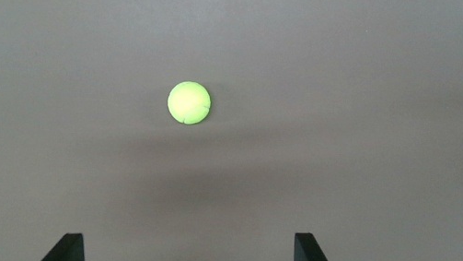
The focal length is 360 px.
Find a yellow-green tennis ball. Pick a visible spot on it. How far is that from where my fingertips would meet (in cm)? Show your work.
Where the fingertips would meet: pixel (190, 238), depth ~ 16.4 cm
Yellow-green tennis ball: pixel (188, 101), depth ~ 54.2 cm
Forward = object depth - fingertip depth = 54.2 - 16.4 = 37.8 cm
Right of the fingertips ~ -2.7 cm
Down from the fingertips ~ -6.5 cm
Distance = sqrt(forward**2 + right**2 + down**2) = sqrt(37.8**2 + (-2.7)**2 + (-6.5)**2) = 38.4 cm
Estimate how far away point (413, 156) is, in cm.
60.1
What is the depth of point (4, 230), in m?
0.63
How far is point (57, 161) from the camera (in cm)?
61.0
